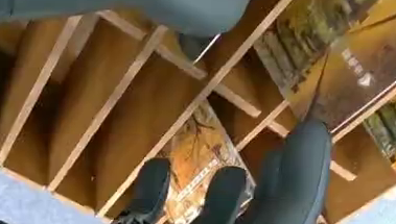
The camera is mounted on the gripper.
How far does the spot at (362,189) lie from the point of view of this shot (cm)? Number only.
19.9

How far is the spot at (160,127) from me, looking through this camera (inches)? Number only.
8.0

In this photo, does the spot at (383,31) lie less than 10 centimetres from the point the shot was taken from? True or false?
false

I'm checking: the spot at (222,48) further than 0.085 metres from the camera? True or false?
true

